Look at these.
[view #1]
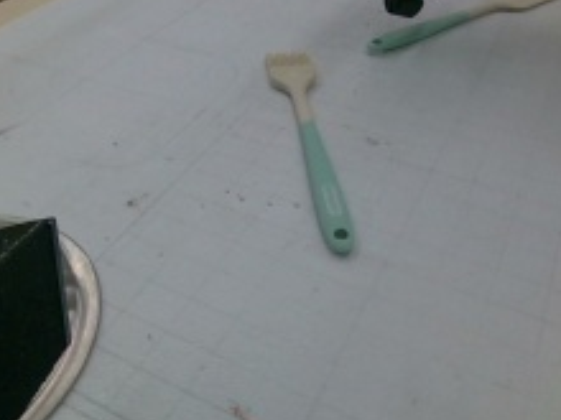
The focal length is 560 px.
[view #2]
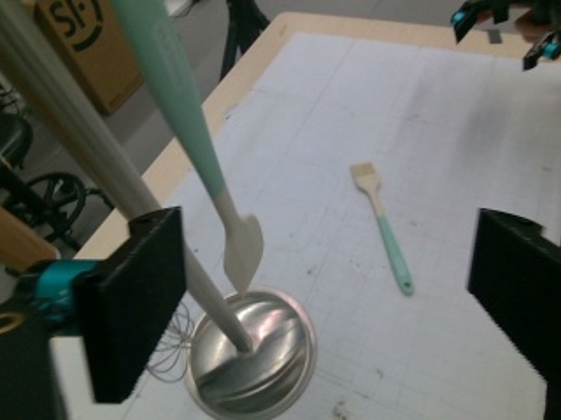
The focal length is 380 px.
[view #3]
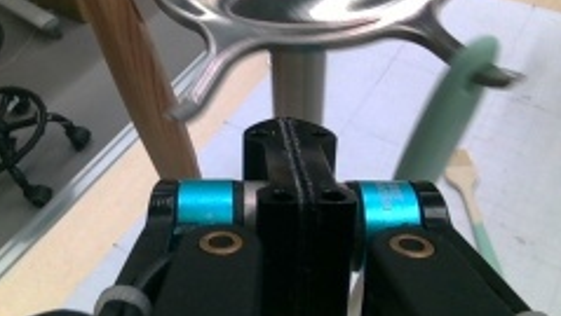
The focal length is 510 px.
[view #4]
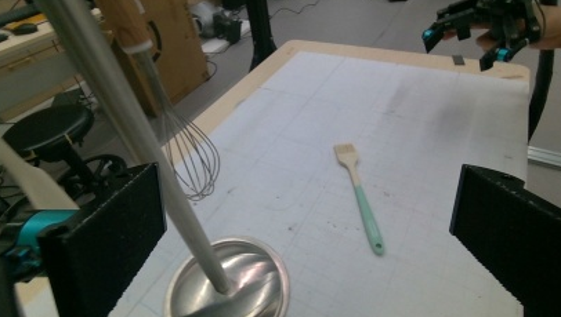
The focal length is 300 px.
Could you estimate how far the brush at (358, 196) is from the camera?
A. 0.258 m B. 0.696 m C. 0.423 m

C

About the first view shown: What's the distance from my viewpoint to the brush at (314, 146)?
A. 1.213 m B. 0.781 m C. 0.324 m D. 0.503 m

C

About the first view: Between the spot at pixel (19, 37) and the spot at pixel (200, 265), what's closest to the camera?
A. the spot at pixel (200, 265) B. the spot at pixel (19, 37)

A

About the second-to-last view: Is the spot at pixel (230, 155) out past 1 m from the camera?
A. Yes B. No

B

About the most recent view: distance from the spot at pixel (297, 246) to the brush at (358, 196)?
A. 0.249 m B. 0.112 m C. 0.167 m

B

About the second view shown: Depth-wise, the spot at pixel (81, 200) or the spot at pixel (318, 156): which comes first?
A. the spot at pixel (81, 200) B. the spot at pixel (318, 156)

B

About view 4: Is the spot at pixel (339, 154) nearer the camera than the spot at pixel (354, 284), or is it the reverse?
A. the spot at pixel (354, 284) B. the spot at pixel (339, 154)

A

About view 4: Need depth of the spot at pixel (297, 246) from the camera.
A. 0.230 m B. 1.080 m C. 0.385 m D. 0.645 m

C

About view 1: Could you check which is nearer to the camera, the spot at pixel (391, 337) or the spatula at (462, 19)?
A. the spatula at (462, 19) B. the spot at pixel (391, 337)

B

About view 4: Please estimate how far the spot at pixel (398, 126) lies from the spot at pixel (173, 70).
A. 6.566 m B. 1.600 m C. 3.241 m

B

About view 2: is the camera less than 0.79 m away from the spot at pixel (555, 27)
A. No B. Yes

B

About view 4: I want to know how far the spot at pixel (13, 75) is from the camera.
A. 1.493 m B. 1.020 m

A

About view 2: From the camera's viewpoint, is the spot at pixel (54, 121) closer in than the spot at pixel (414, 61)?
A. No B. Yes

B

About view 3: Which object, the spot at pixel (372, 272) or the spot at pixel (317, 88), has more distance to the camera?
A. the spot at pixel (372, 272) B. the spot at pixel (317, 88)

B

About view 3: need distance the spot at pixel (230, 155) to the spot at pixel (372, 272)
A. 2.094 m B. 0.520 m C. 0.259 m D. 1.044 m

B

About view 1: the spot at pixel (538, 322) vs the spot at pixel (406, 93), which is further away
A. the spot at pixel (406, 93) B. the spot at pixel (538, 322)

A

